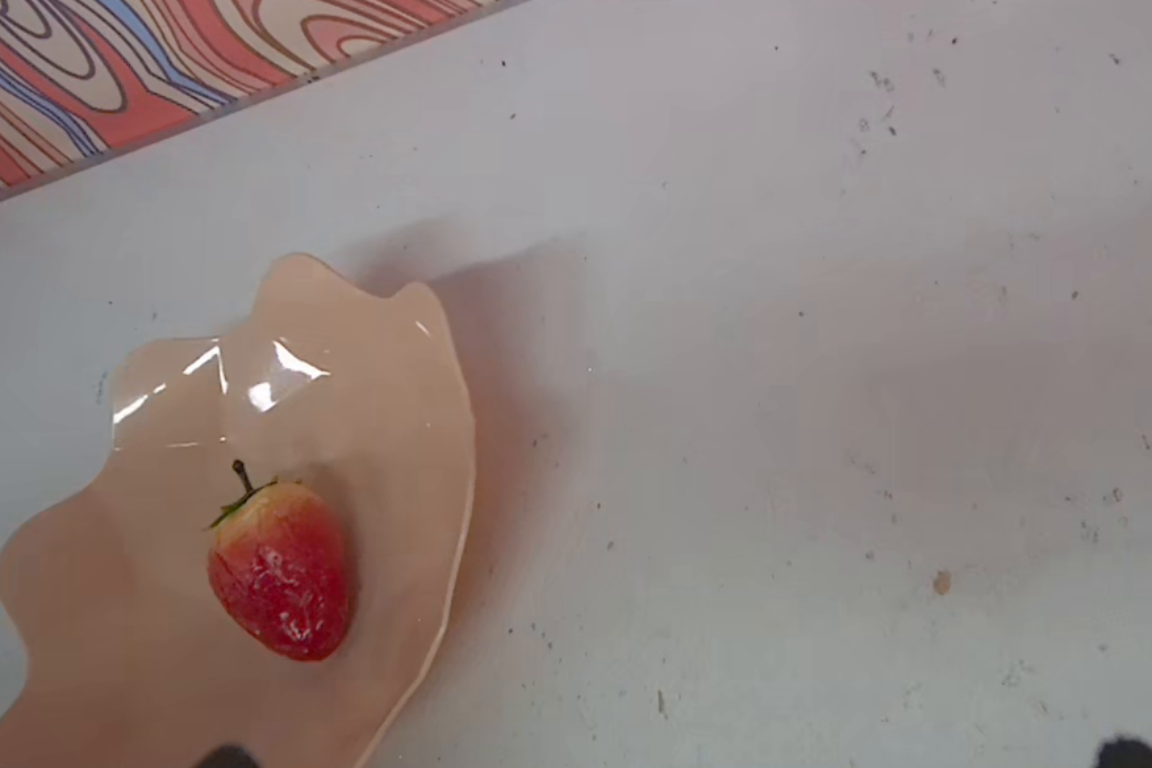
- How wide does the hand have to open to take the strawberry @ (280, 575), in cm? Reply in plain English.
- About 6.2 cm across.
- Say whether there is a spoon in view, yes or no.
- No, there's no spoon in view.
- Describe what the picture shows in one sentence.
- A red strawberry with a short stem lies in a glossy, peach-coloured dish with a wavy edge on a speckled, pale grey surface, with a swirly patterned strip in the top left corner.
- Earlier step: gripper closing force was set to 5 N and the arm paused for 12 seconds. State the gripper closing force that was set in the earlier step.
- 5 N
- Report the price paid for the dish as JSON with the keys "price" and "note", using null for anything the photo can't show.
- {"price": null, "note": "The price can't be told from the photo."}
